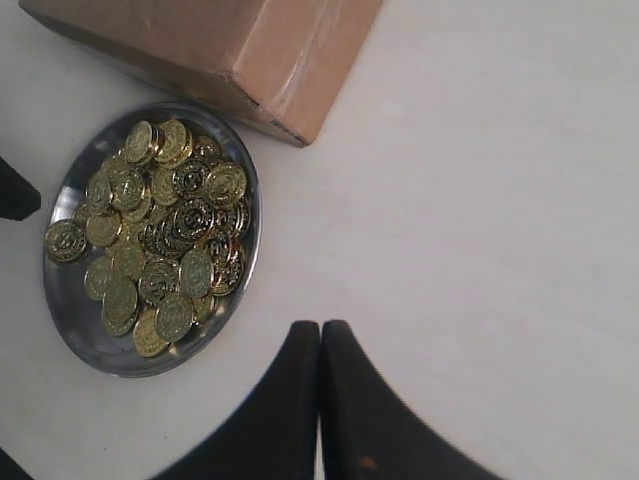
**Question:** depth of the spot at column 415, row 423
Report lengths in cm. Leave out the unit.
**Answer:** 7.5

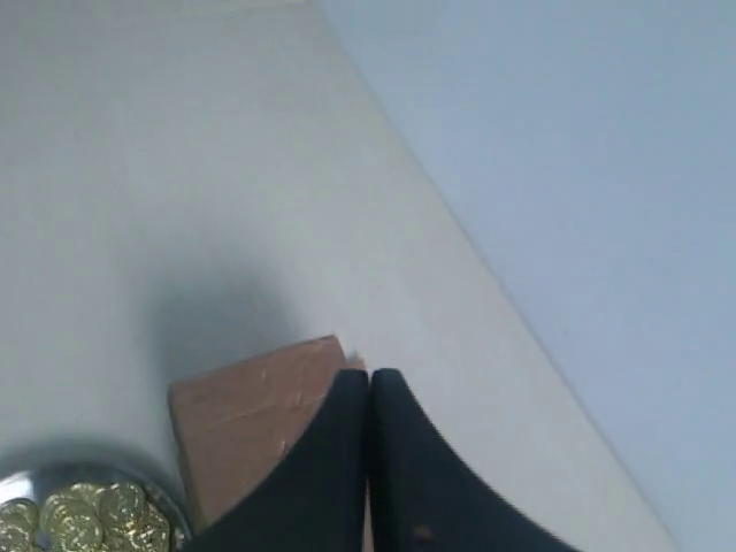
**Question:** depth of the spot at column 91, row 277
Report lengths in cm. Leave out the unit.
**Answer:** 56.2

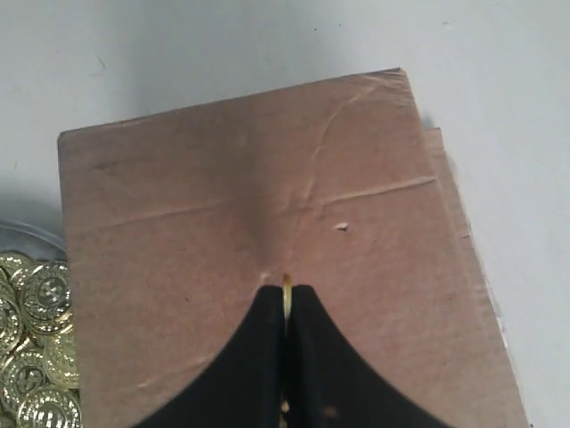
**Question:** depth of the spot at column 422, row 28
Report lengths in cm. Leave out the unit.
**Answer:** 29.2

